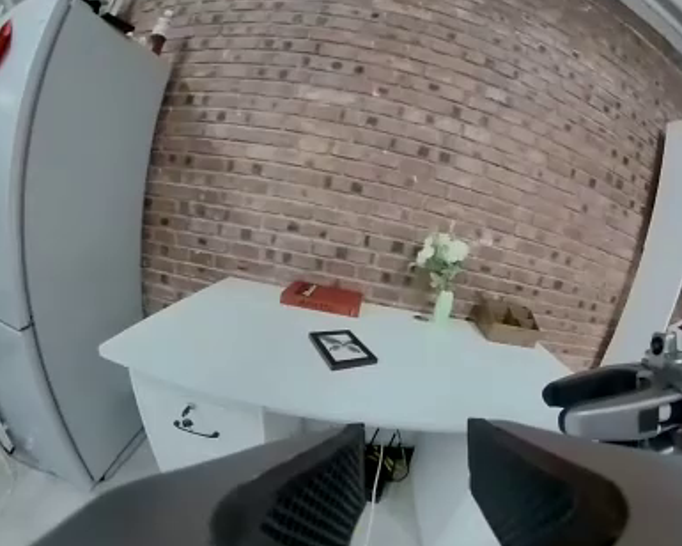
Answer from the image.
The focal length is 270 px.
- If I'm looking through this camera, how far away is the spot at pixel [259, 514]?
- ~1.8 inches.
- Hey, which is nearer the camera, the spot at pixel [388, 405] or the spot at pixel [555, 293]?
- The spot at pixel [388, 405].
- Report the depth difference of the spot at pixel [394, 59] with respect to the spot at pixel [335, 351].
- ~8.0 inches.
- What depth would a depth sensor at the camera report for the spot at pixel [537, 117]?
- ~30.0 inches.
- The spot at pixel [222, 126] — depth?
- ~36.8 inches.
